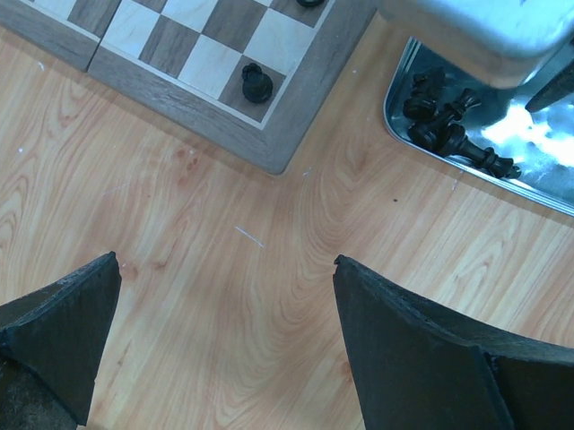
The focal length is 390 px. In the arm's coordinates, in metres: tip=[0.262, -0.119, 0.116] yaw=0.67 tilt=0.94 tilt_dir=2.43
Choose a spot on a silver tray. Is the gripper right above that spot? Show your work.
Silver tray: pixel (552, 139)
Going straight down, the gripper lands at: (268, 249)
Gap right in the image ~ 0.160 m
Gap up in the image ~ 0.066 m
Image right, in the arm's axes = (cos(yaw), sin(yaw)) = (cos(0.67), sin(0.67)) = (0.784, 0.621)
Image up, in the arm's axes = (-sin(yaw), cos(yaw)) = (-0.621, 0.784)
Move = gap right * image right + gap up * image up = 0.160 * (0.784, 0.621) + 0.066 * (-0.621, 0.784) = (0.084, 0.151) m
New position = tip + move = (0.262, -0.119) + (0.084, 0.151) = (0.346, 0.032) m
Length of the move = sqrt(0.084**2 + 0.151**2) = 0.173 m
Lined up (within 0.02 m)? 0.173 >= 0.02, so no
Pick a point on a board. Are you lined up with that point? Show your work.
Board: pixel (177, 45)
Going straight down, the gripper lands at: (268, 249)
Gap right in the image ~ -0.052 m
Gap up in the image ~ 0.126 m
Image right, in the arm's axes = (cos(yaw), sin(yaw)) = (cos(0.67), sin(0.67)) = (0.784, 0.621)
Image up, in the arm's axes = (-sin(yaw), cos(yaw)) = (-0.621, 0.784)
Move = gap right * image right + gap up * image up = -0.052 * (0.784, 0.621) + 0.126 * (-0.621, 0.784) = (-0.119, 0.066) m
New position = tip + move = (0.262, -0.119) + (-0.119, 0.066) = (0.143, -0.053) m
Length of the move = sqrt((-0.119)**2 + 0.066**2) = 0.136 m
Lined up (within 0.02 m)? 0.136 >= 0.02, so no
